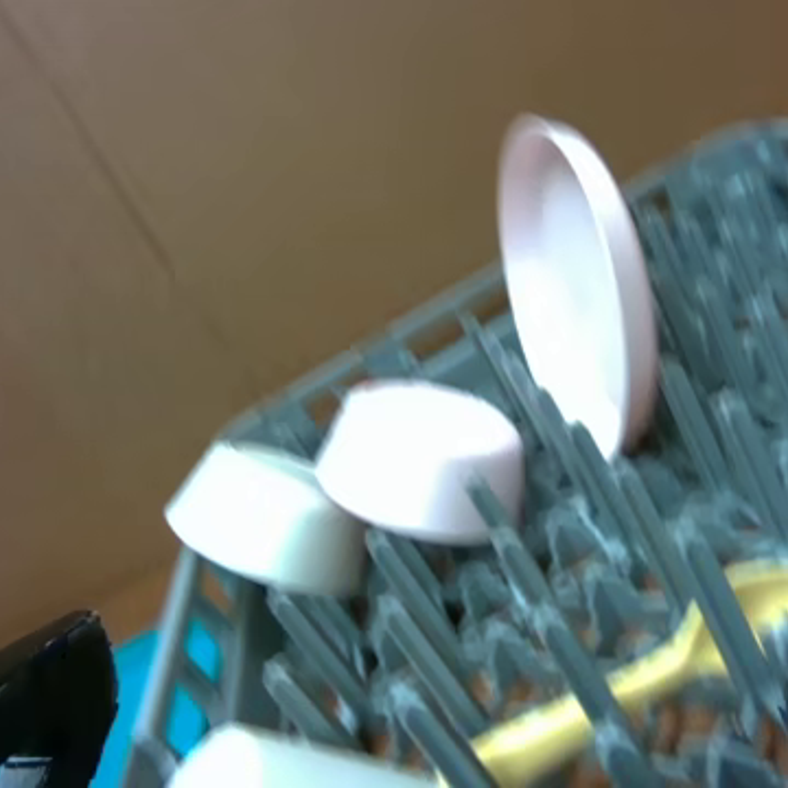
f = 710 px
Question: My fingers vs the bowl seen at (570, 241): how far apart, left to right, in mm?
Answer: Right 68 mm

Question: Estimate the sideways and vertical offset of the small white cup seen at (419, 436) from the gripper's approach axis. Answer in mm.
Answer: Left 17 mm / down 102 mm

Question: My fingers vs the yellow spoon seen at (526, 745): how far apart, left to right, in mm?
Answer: Right 27 mm

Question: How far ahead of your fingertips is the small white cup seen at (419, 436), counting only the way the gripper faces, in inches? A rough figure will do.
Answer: Approx. 10 in

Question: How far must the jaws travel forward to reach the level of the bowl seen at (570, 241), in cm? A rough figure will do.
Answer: Approx. 34 cm

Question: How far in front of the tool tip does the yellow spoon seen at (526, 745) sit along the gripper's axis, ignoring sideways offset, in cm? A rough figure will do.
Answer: Approx. 11 cm

